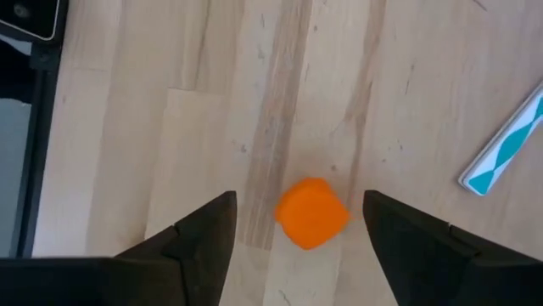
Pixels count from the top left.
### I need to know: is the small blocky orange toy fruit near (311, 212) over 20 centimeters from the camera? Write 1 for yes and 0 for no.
0

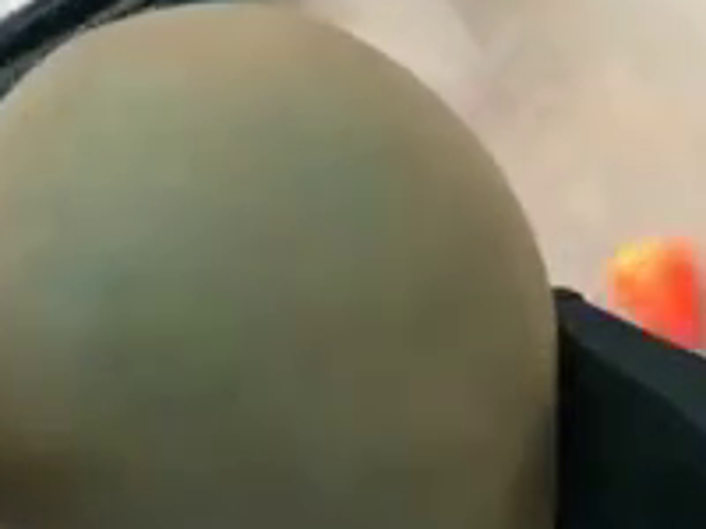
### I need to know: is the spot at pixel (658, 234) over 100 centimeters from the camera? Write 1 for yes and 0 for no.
0

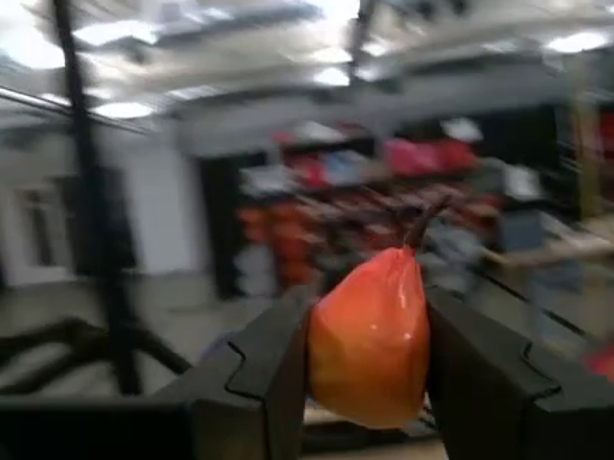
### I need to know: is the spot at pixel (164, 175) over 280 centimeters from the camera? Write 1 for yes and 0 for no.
1

